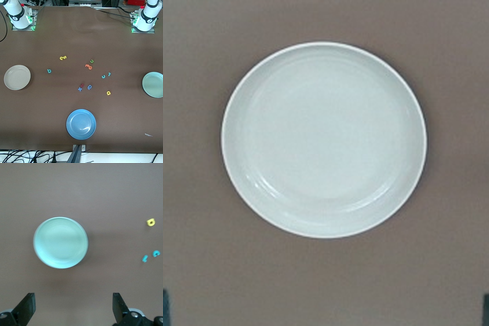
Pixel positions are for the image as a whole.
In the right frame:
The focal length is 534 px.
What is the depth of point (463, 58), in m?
0.52
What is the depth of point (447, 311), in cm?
58.7
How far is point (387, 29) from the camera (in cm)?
51.3
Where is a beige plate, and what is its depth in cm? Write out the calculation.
Pixel: (326, 139)
Endpoints: (221, 140), (426, 140)
Span in pixels = 426 - 221 = 205 px
True span ≈ 19.9 cm
Distance = focal length × true span / span in pixels = 534 × 19.9 / 205 = 51.8 cm
